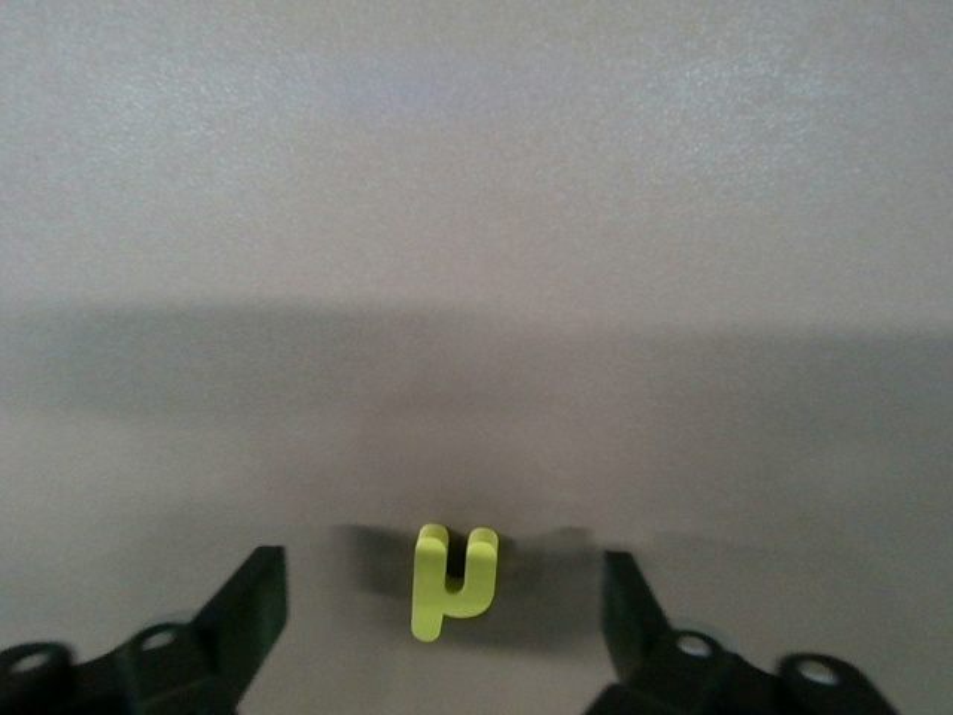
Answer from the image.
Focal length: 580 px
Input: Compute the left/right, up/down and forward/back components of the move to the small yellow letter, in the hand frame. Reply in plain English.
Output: The fingertips need to go 0.001 meters to the left, 0.002 meters down and 0.003 meters back.
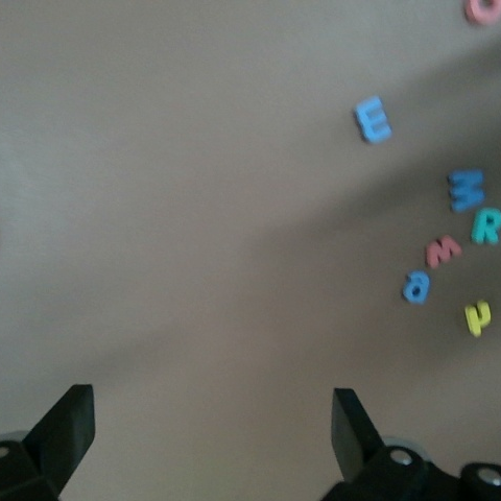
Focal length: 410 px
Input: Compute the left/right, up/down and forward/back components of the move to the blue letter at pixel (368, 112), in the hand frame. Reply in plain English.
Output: The fingertips need to go 0.134 meters to the right, 0.178 meters up and 0.237 meters forward.
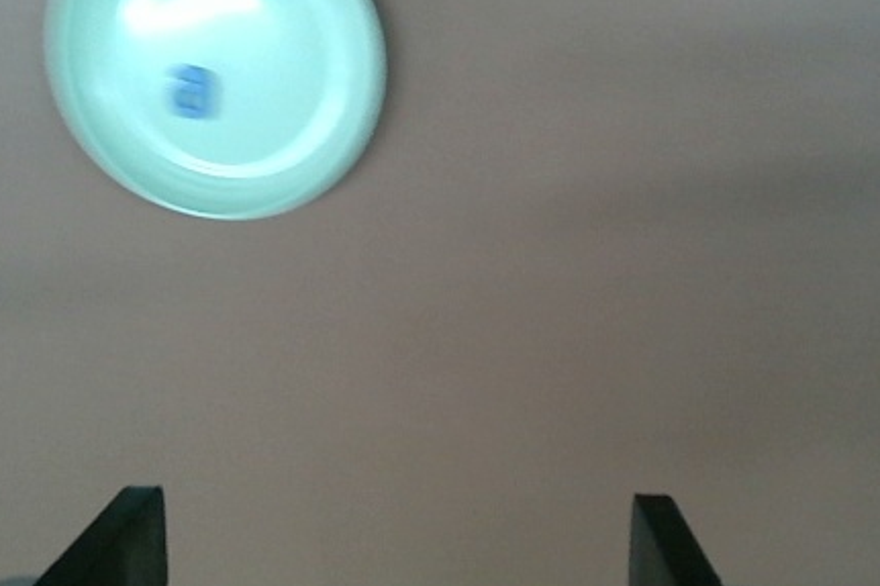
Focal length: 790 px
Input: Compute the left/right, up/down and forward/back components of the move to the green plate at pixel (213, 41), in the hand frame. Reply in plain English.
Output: The fingertips need to go 0.141 meters to the left, 0.154 meters up and 0.354 meters forward.
